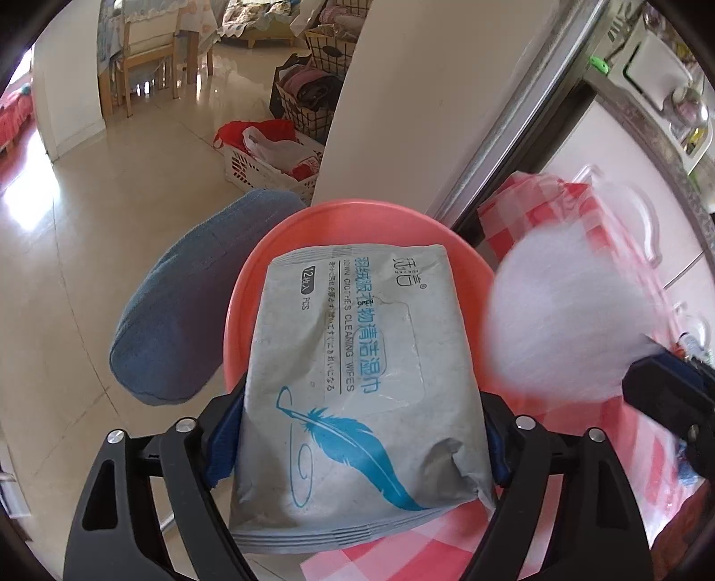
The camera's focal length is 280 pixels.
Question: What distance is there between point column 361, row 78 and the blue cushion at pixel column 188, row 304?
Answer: 13.5 inches

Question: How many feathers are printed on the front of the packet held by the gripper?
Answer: One feather

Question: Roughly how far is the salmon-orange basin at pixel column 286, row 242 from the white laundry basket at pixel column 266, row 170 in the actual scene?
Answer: 27.5 inches

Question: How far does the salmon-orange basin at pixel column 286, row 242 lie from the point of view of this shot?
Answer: 7.0 inches

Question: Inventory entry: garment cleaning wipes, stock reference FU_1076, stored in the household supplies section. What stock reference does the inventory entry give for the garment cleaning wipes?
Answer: The stock reference given for the garment cleaning wipes is FU_1076.

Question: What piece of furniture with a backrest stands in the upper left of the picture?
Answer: A wooden chair

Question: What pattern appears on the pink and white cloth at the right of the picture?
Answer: Checkered

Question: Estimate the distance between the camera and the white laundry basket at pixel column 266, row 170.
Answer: 29.0 inches

